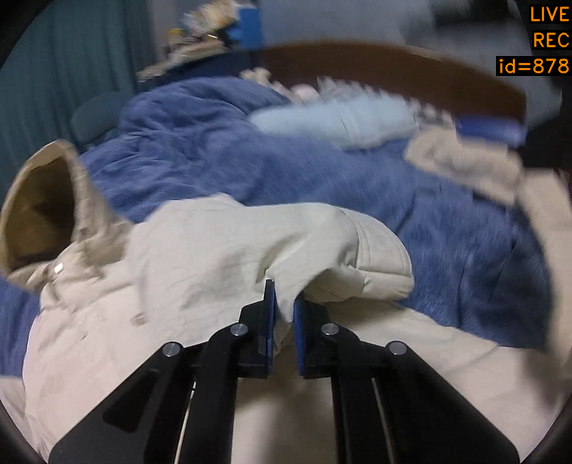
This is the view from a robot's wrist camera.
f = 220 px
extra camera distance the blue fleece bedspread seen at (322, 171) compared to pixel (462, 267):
138 millimetres
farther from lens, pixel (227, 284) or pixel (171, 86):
Pixel (171, 86)
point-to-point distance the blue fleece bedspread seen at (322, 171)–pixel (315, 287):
257 millimetres
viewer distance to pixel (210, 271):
121 millimetres
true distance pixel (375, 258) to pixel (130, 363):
256 millimetres
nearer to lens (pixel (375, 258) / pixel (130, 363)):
Pixel (375, 258)
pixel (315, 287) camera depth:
116 millimetres
